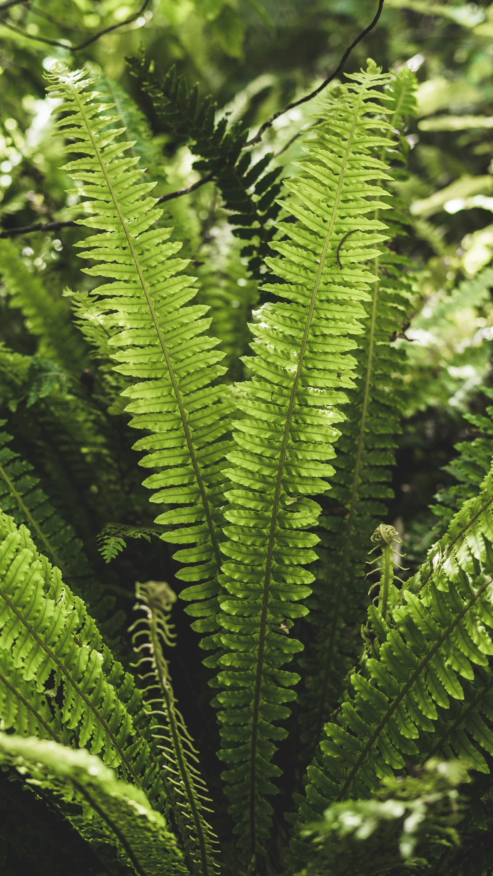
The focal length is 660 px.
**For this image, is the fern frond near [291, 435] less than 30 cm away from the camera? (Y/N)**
N.

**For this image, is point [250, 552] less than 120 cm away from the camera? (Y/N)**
Y.

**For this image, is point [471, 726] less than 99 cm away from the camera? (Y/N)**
Y.

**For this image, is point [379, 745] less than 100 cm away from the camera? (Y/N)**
Y.

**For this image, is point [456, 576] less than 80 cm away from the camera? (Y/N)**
Y.

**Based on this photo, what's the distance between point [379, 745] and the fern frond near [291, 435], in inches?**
9.1 in.

